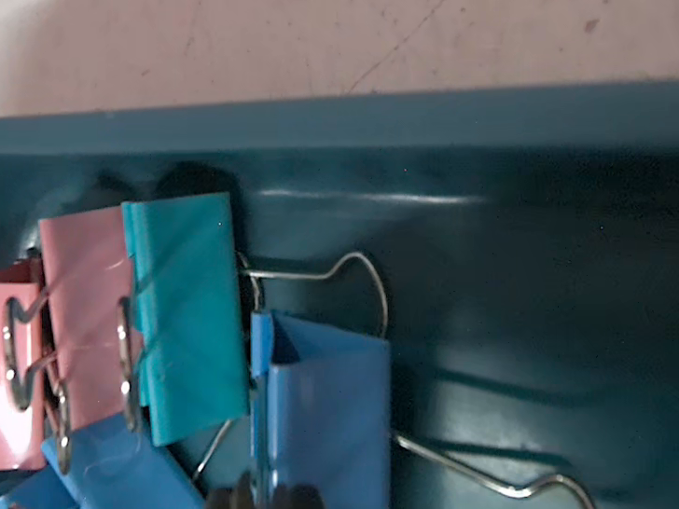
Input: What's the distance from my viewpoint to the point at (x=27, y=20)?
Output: 18.5 centimeters.
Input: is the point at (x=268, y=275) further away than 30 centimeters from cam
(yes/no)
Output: No.
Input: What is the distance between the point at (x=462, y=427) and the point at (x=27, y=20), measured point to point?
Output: 16.8 centimeters.
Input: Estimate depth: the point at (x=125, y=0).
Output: 16.6 centimeters.
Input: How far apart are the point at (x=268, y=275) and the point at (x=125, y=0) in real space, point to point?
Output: 8.4 centimeters.
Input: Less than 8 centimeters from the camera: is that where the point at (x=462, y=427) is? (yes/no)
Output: No.
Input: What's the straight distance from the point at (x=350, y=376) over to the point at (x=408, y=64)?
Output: 6.2 centimeters.
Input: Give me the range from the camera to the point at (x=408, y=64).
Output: 13.4 centimeters.
